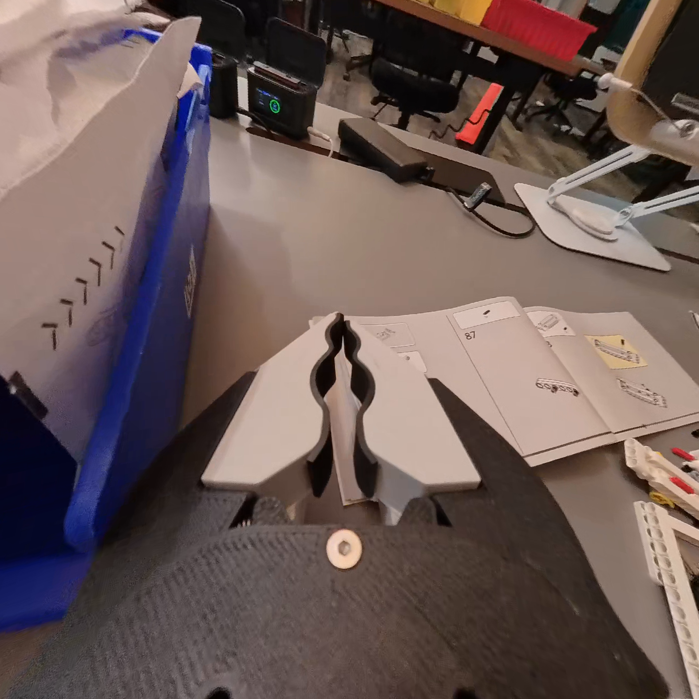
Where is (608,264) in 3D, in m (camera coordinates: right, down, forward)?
(0.354, -0.116, 0.401)

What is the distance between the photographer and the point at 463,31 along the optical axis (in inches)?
44.69

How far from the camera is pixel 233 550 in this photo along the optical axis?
5.0 cm

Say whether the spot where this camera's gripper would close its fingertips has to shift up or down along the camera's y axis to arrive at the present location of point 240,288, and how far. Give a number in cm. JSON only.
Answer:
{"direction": "up", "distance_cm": 3.1}

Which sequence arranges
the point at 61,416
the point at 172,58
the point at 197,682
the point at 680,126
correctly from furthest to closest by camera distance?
the point at 680,126, the point at 172,58, the point at 61,416, the point at 197,682

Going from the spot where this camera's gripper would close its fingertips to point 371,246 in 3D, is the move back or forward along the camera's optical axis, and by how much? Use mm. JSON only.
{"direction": "forward", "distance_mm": 140}

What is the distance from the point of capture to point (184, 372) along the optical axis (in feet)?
0.556

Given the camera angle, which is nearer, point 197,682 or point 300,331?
point 197,682

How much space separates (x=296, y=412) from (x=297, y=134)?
0.411 m

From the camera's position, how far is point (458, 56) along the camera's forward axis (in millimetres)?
1303

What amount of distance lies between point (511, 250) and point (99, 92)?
0.385 meters

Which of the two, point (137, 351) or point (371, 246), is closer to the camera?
point (137, 351)

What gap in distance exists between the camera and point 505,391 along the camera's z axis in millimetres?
203

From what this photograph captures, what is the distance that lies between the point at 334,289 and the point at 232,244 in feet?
0.306

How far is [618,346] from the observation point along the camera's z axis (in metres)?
0.297

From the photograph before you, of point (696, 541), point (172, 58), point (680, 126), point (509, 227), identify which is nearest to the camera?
point (172, 58)

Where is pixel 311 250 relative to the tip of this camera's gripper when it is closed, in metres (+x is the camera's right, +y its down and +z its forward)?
(-0.035, -0.076, 0.114)

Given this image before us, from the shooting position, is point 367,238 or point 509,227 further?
point 509,227

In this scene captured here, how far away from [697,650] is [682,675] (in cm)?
1.8

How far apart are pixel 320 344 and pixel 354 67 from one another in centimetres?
415.6

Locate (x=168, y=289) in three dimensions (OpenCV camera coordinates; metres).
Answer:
(-0.065, -0.021, 0.105)

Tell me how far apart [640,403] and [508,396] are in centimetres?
15.1

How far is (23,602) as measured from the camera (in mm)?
76

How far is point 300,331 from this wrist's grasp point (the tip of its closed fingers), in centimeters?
7.1

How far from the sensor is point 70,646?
43 mm

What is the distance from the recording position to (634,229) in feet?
1.618

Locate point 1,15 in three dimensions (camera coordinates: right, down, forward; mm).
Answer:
(-98, -94, 82)
